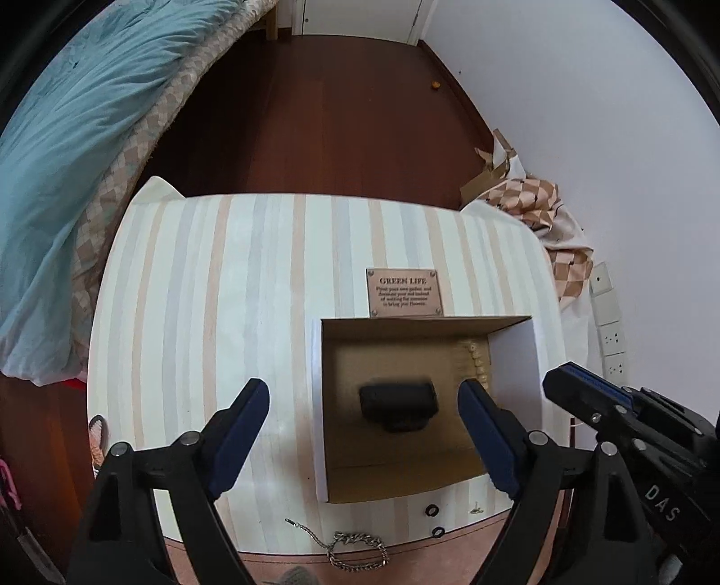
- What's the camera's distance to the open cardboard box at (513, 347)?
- 222 mm
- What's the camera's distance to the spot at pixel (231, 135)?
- 827 mm
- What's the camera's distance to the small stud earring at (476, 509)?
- 211 mm
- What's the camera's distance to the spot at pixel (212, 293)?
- 231 mm
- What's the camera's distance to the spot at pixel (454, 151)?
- 990 mm
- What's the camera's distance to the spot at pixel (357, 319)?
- 177 mm
